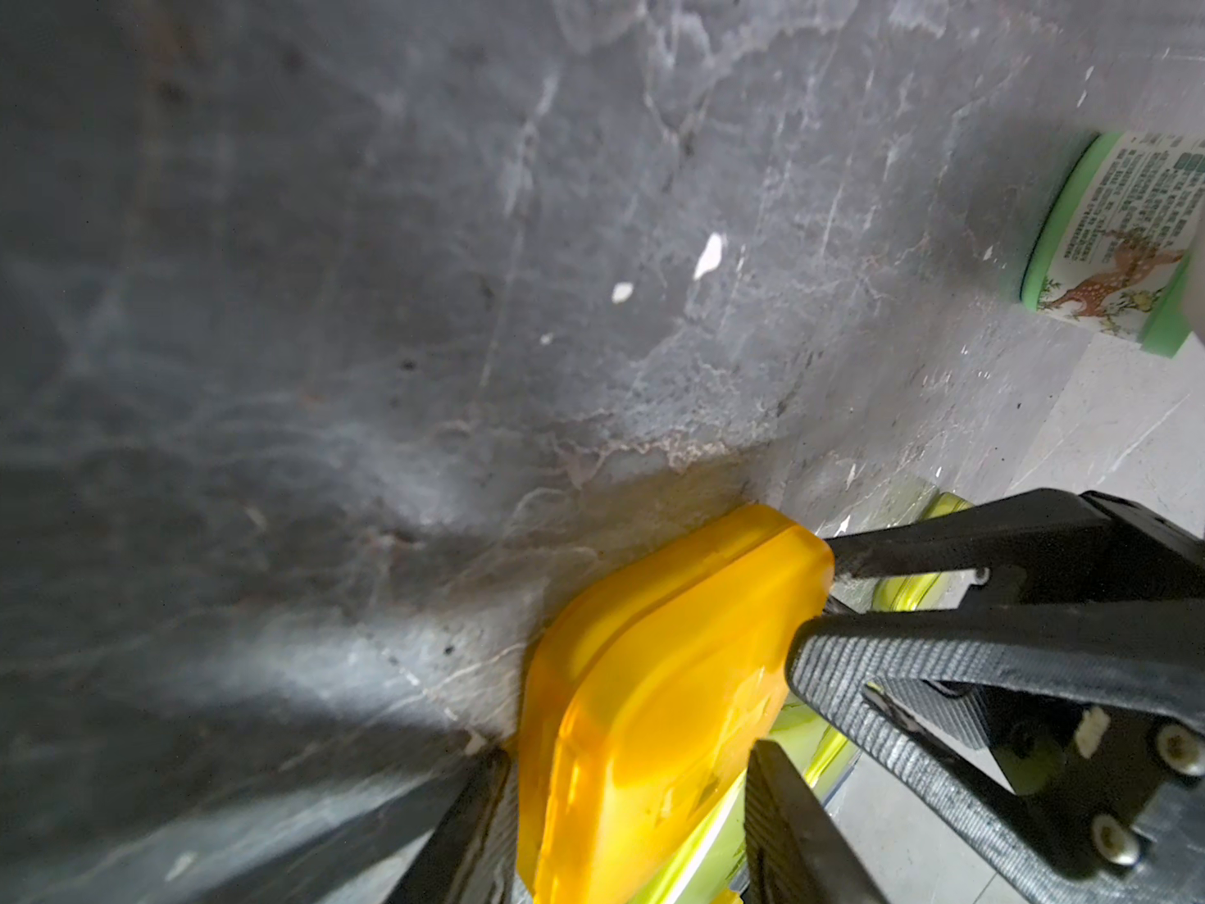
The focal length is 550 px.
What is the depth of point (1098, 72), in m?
0.17
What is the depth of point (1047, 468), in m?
0.59
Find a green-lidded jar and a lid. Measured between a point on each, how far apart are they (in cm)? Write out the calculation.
Green-lidded jar: pixel (1110, 257), depth ≈ 18.5 cm
Lid: pixel (657, 691), depth ≈ 8.0 cm
Gap in the image plane ≈ 18.6 cm
Depth gap = 18.5 - 8.0 = 10.5 cm
Total distance = √(gap in the image plane² + depth gap²) = √(18.6² + 10.5²) = 21.4 cm
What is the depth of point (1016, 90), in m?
0.12
